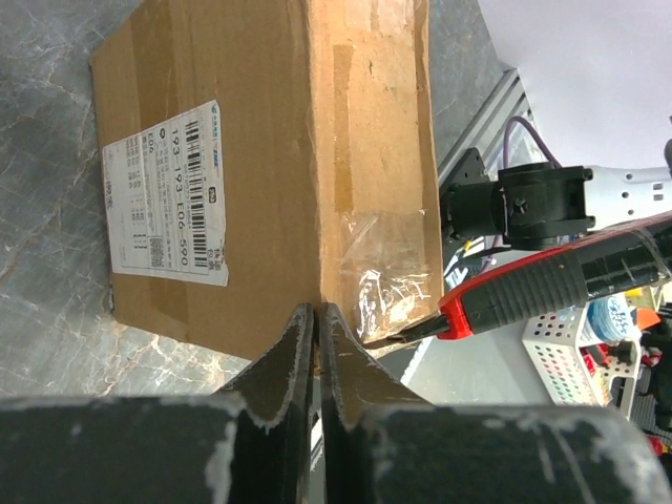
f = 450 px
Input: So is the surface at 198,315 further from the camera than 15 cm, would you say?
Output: Yes
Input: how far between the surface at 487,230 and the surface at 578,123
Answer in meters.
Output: 0.363 m
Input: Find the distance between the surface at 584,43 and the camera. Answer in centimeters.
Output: 63.8 cm
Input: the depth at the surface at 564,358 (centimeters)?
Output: 66.9 cm
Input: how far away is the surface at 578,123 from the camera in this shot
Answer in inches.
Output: 29.0 in
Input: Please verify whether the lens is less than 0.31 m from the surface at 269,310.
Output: Yes
